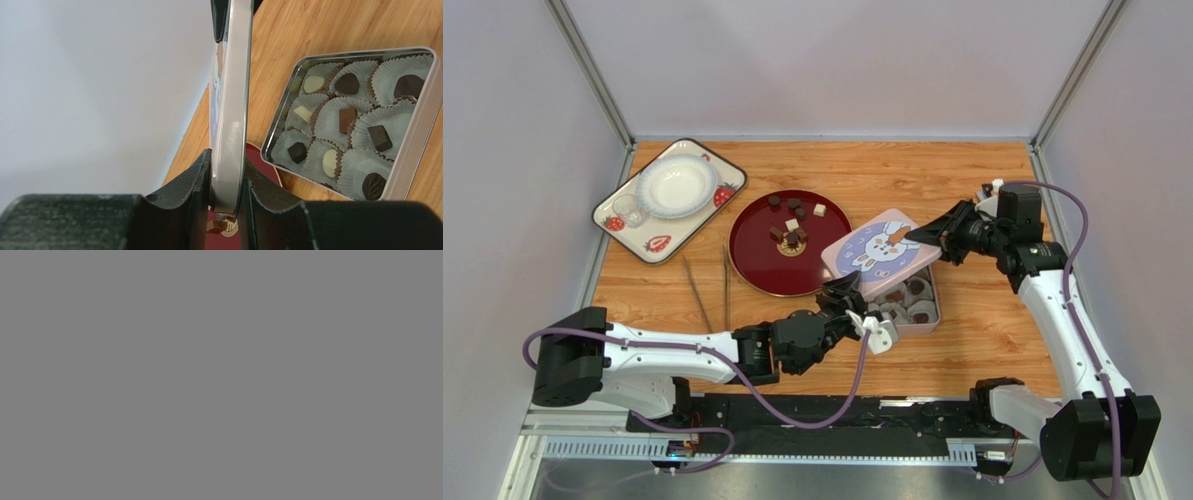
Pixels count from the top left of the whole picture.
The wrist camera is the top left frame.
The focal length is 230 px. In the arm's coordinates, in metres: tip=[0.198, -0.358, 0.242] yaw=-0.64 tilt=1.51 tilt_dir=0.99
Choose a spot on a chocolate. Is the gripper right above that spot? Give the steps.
Chocolate: pixel (379, 137)
Going straight down, the gripper lands at: (364, 213)
Error right in the picture: about 0.054 m
Error up in the picture: about 0.069 m
Picture right, in the arm's axes = (cos(yaw), sin(yaw)) = (cos(-0.64), sin(-0.64)) = (0.802, -0.597)
Picture up, in the arm's axes = (-sin(yaw), cos(yaw)) = (0.597, 0.802)
Move = error right * picture right + error up * picture up = 0.054 * (0.802, -0.597) + 0.069 * (0.597, 0.802) = (0.085, 0.023) m
New position = tip + move = (0.198, -0.358) + (0.085, 0.023) = (0.283, -0.335) m
Length of the move = sqrt(0.085^2 + 0.023^2) = 0.088 m
Lined up (within 0.02 m)? 0.088 >= 0.02, so no
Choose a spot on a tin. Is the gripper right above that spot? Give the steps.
Tin: pixel (415, 151)
Going straight down, the gripper lands at: (364, 213)
Error right in the picture: about 0.077 m
Error up in the picture: about 0.044 m
Picture right, in the arm's axes = (cos(yaw), sin(yaw)) = (cos(-0.64), sin(-0.64)) = (0.802, -0.597)
Picture up, in the arm's axes = (-sin(yaw), cos(yaw)) = (0.597, 0.802)
Move = error right * picture right + error up * picture up = 0.077 * (0.802, -0.597) + 0.044 * (0.597, 0.802) = (0.088, -0.011) m
New position = tip + move = (0.198, -0.358) + (0.088, -0.011) = (0.286, -0.369) m
Length of the move = sqrt(0.088^2 + (-0.011)^2) = 0.089 m
Lined up (within 0.02 m)? 0.089 >= 0.02, so no
